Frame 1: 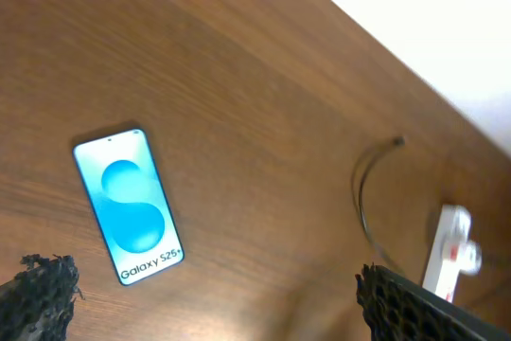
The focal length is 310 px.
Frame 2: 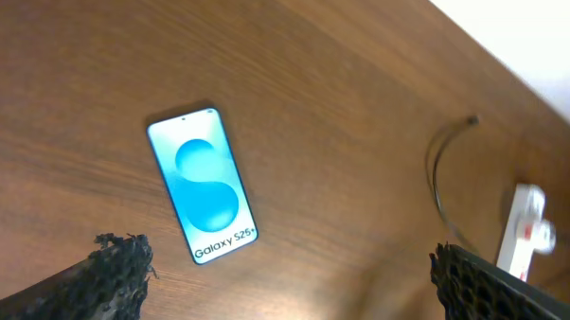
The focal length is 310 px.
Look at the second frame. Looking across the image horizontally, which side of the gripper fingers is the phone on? Left
